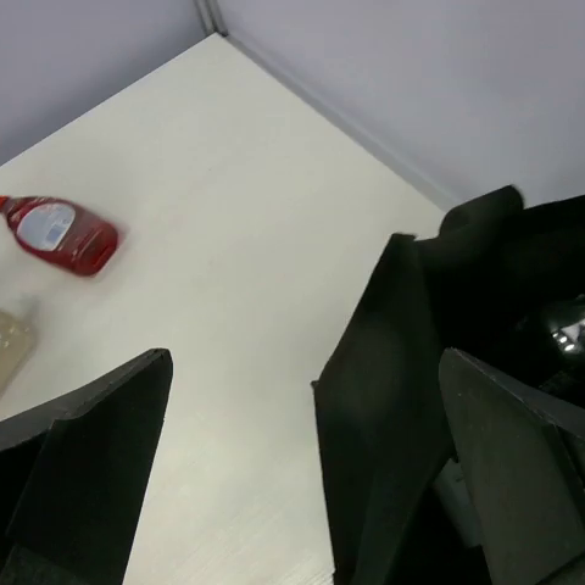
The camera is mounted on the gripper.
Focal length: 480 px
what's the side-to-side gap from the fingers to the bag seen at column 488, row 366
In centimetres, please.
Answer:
The left-right offset of the bag seen at column 488, row 366 with respect to the end effector is 4.8 cm to the right.
